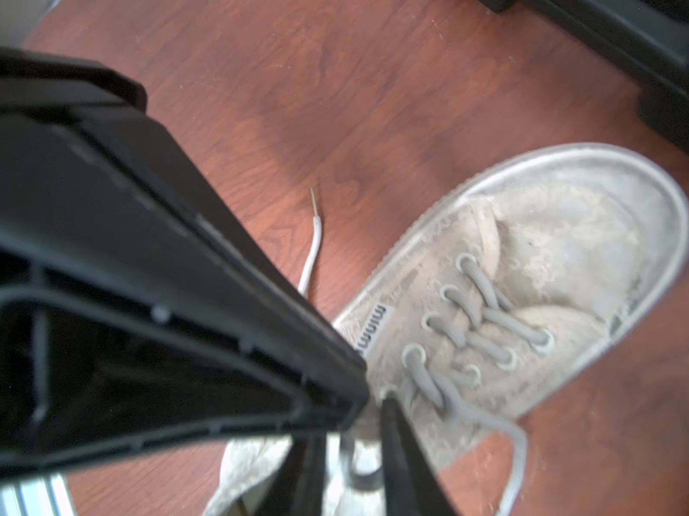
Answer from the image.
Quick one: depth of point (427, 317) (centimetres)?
11.7
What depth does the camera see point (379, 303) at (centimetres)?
12.5
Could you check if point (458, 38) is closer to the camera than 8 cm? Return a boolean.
false
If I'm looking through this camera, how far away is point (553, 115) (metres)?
0.161
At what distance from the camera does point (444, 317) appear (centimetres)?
11.5
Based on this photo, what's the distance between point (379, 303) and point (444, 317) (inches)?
1.1
